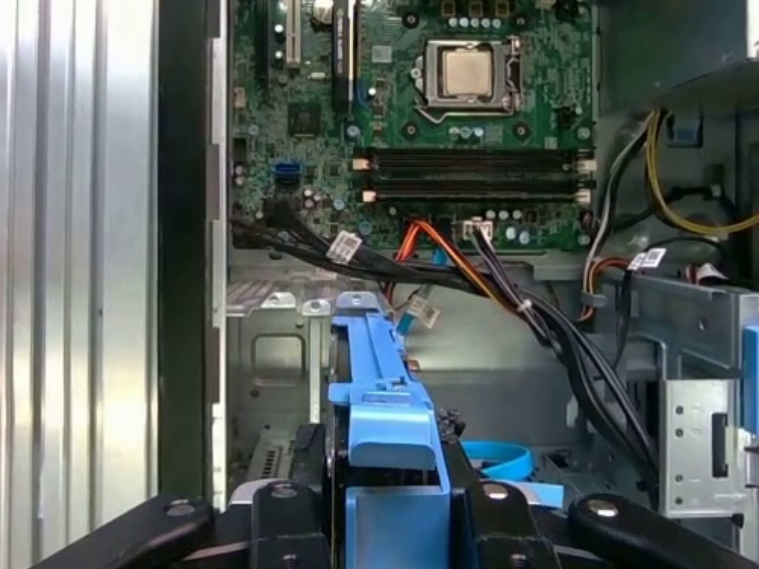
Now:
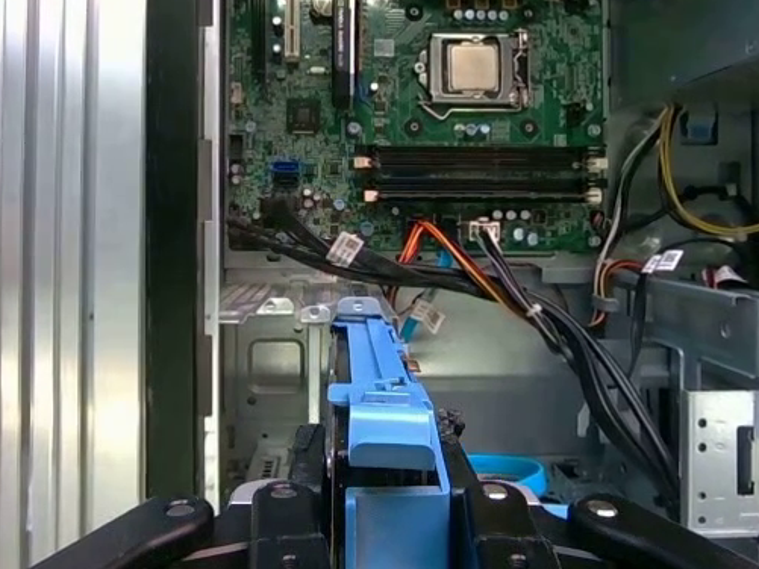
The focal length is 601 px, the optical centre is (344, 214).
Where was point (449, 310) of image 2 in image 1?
[443, 306]
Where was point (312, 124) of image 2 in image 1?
[313, 128]
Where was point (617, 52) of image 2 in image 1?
[606, 58]
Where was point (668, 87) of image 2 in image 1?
[653, 92]
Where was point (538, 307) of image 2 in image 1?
[528, 303]
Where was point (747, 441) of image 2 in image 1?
[721, 426]
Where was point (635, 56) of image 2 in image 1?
[622, 62]
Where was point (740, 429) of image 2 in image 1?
[714, 415]
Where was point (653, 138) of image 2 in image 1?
[640, 141]
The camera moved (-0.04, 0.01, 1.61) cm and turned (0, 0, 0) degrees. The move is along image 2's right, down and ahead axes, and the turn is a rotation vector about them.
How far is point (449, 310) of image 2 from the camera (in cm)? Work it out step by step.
In image 1: (443, 306)
Lens distortion: small
Corrected for the turn = (443, 306) rotated by (0, 0, 0) degrees = (443, 306)
Shift in x = 443 - 449 = -6 px, too small to triangulate
Depth ≈ 40.3 cm
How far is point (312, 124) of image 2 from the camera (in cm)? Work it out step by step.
In image 1: (313, 128)
Lens distortion: small
Corrected for the turn = (313, 128) rotated by (0, 0, 0) degrees = (313, 128)
Shift in y = 128 - 124 = 4 px, too small to triangulate
Depth ≈ 38.2 cm
